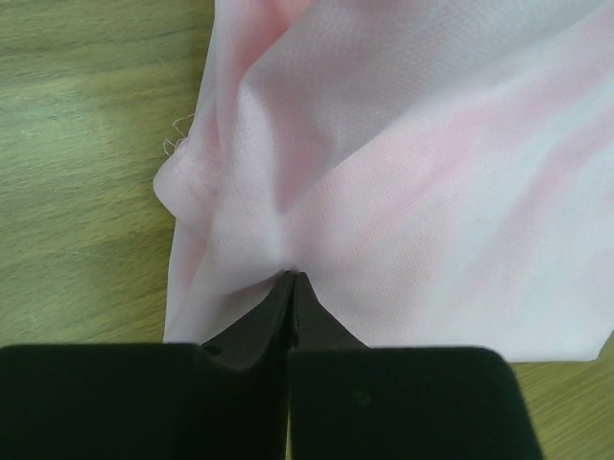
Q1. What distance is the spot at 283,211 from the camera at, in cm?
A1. The depth is 13.4 cm.

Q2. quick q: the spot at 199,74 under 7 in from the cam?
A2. yep

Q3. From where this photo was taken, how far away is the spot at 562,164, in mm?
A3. It's about 178 mm away.

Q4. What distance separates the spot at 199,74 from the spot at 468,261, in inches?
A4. Looks like 5.4 in.

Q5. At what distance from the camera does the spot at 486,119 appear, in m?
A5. 0.153 m.

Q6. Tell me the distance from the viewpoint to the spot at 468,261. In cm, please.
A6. It's about 17.3 cm away.

